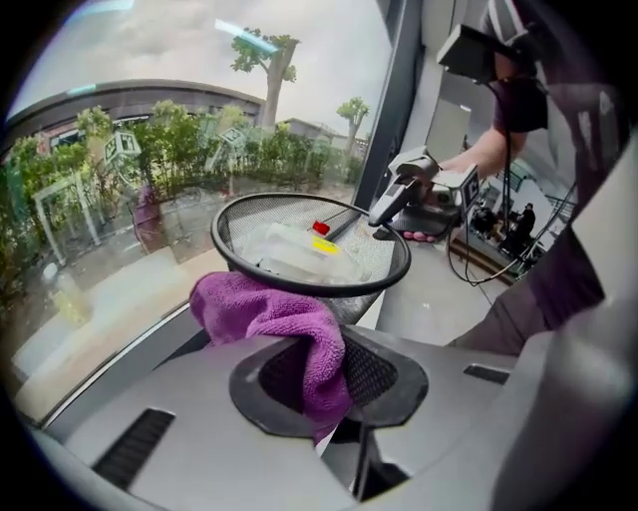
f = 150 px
Let me know the depth of point (375, 152).
82.4 cm.
From the camera's point of view, is point (198, 344) or point (431, 192) farther away?
Point (198, 344).
Depth of point (372, 222) from the viewer?
21.4 cm.
Is point (414, 226) nearer the camera than point (438, 157), or is it the reverse?
Point (414, 226).
how far away is point (438, 157) from point (414, 226)
183.2 cm.
What is the depth value of point (430, 185)?
19.4 cm.
